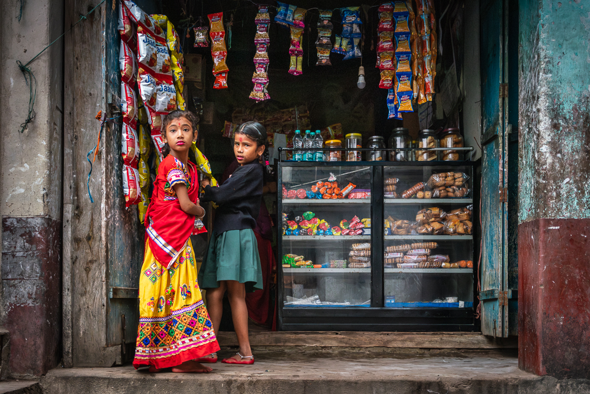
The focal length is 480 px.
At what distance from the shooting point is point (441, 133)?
4.86m

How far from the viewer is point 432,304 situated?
4477 millimetres

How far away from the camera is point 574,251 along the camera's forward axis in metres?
2.96

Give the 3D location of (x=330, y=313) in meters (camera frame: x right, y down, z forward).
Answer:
(0.32, 1.07, 4.39)

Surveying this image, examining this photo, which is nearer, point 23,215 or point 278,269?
point 23,215

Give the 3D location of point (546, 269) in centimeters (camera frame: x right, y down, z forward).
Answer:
(156, 45, 297)

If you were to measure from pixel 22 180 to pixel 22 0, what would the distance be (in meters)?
1.20

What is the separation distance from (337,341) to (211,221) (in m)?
1.74

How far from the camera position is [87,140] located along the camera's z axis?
11.0 ft

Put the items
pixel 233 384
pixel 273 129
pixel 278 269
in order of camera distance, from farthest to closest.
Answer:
pixel 273 129, pixel 278 269, pixel 233 384

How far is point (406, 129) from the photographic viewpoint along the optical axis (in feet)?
16.2

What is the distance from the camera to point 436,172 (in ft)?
15.6

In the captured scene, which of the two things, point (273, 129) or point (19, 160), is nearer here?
point (19, 160)

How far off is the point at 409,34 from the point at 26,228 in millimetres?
3654

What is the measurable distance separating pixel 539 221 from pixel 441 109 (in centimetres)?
238

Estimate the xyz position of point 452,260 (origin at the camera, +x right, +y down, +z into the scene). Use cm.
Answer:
(160, 64, 482)

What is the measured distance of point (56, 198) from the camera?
10.6 feet

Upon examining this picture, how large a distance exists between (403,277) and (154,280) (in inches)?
106

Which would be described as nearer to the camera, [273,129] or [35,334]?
[35,334]

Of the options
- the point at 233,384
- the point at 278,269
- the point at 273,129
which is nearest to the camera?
the point at 233,384

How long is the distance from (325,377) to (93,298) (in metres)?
1.66

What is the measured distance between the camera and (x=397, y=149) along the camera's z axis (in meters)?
4.68

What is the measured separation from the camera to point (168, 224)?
315 centimetres
